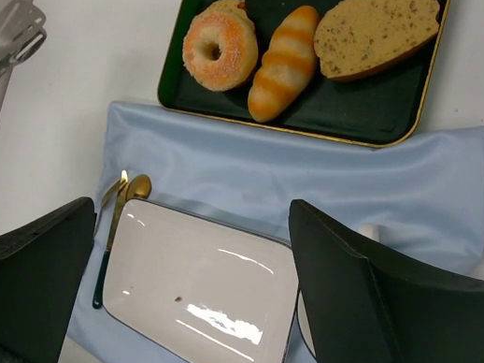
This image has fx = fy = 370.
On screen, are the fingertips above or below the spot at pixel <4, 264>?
Above.
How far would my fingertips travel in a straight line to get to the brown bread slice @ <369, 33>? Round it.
11 inches.
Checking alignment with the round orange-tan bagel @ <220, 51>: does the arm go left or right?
Right.
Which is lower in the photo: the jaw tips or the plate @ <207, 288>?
The plate @ <207, 288>.
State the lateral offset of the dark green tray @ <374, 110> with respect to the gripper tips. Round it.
7 inches right.
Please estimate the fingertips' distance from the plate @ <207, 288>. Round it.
11 inches.
